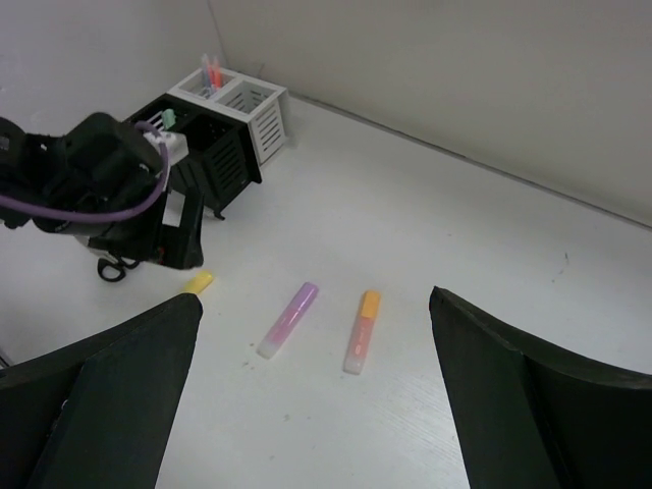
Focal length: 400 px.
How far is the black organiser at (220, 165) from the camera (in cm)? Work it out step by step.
Actual size ~ 20.6 cm
Edges: (169, 95), (234, 196)
Apparent size = sqrt((234 - 169)**2 + (196 - 95)**2) = 120 px
Depth = focal length * actual size / apparent size = 400 * 20.6 / 120 = 68.7 cm
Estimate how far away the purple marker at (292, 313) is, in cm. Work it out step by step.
Actual size ~ 12.4 cm
Edges: (261, 356), (314, 285)
Apparent size = sqrt((314 - 261)**2 + (356 - 285)**2) = 89 px
Depth = focal length * actual size / apparent size = 400 * 12.4 / 89 = 55.7 cm
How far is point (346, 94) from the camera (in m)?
0.84
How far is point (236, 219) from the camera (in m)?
0.68
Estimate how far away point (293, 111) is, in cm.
85.7
